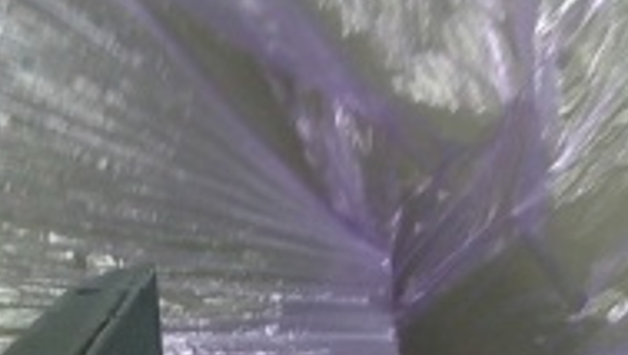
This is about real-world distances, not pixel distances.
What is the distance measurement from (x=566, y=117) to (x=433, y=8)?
3.8cm

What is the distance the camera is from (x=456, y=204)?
0.559 feet

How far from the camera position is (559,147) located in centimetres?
14.5

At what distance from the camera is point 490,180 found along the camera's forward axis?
0.161m

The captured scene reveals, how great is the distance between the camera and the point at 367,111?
172 millimetres

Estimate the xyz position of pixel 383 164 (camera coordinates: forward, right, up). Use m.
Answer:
(0.180, 0.017, 0.003)

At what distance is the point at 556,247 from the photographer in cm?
14.7

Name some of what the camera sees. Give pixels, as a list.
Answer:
- thin purple-tinted plastic bag (144,184)

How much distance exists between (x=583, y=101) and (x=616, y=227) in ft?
0.084

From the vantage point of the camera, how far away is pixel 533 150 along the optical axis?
0.151 metres

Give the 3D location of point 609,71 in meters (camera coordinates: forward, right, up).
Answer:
(0.139, 0.057, 0.020)

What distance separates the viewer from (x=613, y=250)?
13.9 cm

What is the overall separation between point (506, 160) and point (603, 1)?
37 mm

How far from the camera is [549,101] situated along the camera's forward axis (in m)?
0.147
